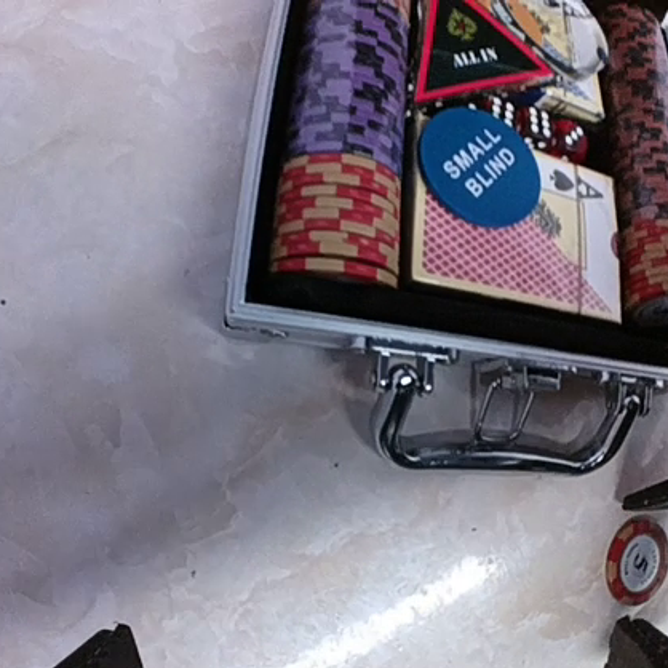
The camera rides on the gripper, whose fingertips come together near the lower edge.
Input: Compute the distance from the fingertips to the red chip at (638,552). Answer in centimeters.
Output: 18.1
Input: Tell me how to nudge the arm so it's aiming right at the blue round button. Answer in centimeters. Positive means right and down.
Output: [3.9, -7.5]
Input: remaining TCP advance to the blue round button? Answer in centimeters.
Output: 13.6
